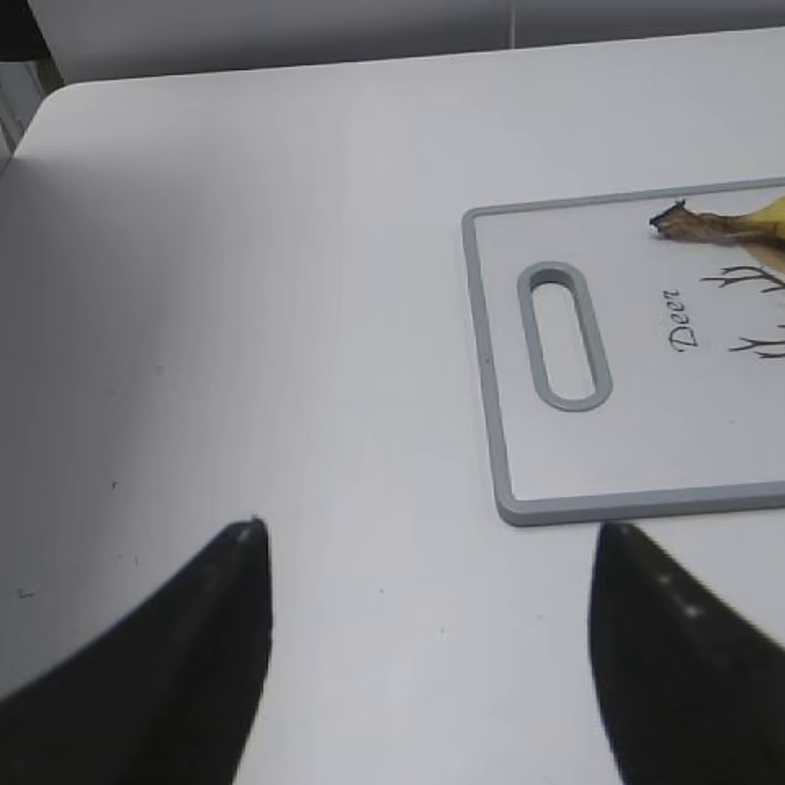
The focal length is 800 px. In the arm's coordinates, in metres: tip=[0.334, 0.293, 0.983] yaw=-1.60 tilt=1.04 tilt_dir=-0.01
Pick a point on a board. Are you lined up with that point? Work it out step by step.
Board: pixel (672, 476)
Going straight down, the gripper lands: below the image
Gap right in the image: about 0.113 m
Gap up in the image: about 0.151 m
Image right, in the arm's axes = (cos(yaw), sin(yaw)) = (cos(-1.60), sin(-1.60)) = (-0.029, -1.000)
Image up, in the arm's axes = (-sin(yaw), cos(yaw)) = (1.000, -0.029)
Move = gap right * image right + gap up * image up = 0.113 * (-0.029, -1.000) + 0.151 * (1.000, -0.029) = (0.148, -0.117) m
New position = tip + move = (0.334, 0.293) + (0.148, -0.117) = (0.482, 0.176) m
Distance to move = sqrt(0.148^2 + (-0.117)^2) = 0.189 m
Lined up (within 0.02 m)? 0.189 >= 0.02, so no
